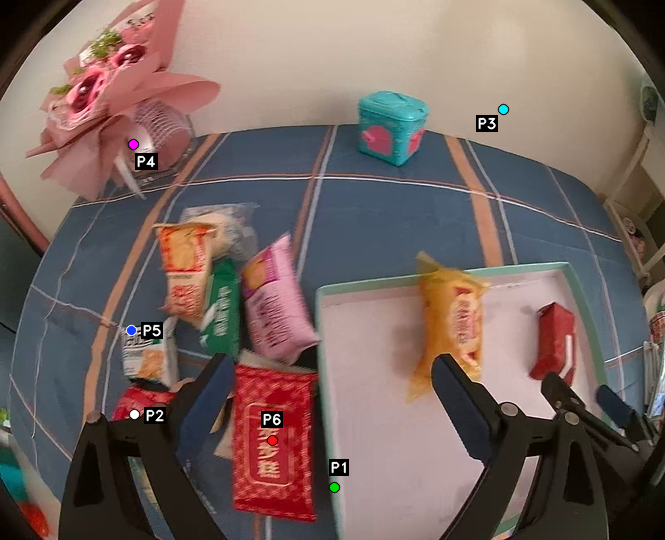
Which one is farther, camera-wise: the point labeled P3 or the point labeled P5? the point labeled P3
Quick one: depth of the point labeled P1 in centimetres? about 12.7 cm
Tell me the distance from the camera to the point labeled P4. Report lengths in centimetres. about 20.8 cm
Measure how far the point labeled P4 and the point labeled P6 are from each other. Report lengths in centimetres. about 35.1 cm
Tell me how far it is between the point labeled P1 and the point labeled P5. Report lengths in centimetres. about 21.9 cm
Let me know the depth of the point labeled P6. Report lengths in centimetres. about 14.3 cm
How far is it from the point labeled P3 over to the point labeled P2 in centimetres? about 61.6 cm
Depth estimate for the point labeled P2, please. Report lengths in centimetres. about 13.2 cm
